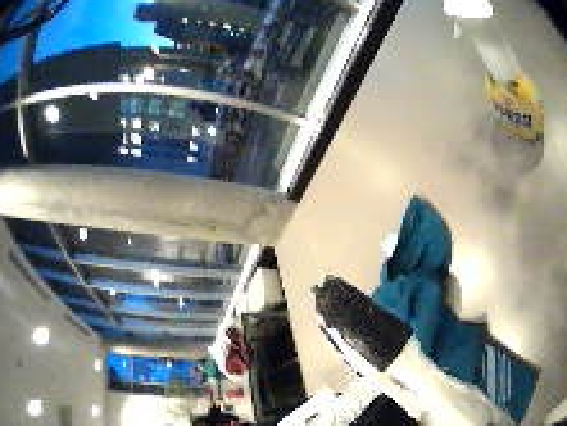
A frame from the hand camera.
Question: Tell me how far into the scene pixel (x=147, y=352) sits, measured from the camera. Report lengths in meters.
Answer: Approx. 3.80 metres

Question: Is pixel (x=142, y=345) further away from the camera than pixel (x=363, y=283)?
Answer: Yes

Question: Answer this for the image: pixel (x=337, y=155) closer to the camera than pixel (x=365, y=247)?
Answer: No

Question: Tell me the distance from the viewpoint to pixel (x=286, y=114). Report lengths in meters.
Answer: Approx. 1.82 metres

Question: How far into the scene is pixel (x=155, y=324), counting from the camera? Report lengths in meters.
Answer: Approx. 4.01 metres

